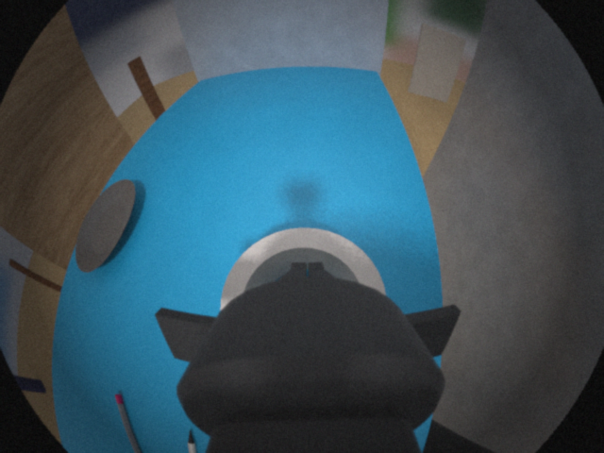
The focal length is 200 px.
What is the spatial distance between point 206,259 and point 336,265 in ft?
0.42

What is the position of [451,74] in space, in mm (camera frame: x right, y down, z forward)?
(1753, -1786, 1415)

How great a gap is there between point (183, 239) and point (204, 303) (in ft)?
0.26

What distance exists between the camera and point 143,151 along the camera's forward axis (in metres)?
0.31

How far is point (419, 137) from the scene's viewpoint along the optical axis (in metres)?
1.36

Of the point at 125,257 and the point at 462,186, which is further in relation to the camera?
the point at 462,186

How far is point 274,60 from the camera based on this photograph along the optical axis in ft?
1.47

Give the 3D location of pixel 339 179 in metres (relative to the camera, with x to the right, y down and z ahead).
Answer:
(0.043, -0.053, 0.224)

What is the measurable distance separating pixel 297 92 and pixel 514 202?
0.53 metres

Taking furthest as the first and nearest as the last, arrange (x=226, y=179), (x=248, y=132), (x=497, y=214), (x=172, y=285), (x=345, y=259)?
(x=497, y=214) → (x=248, y=132) → (x=226, y=179) → (x=172, y=285) → (x=345, y=259)

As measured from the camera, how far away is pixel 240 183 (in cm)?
23.1

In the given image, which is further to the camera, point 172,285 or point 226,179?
point 226,179

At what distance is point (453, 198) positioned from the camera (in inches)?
21.04

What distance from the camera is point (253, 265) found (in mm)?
130

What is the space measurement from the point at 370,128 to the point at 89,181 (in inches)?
49.64

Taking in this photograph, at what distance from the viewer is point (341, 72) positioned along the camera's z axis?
0.42 m

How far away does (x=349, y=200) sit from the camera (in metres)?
0.21

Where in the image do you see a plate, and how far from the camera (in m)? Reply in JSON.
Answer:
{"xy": [104, 225], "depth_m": 0.216}
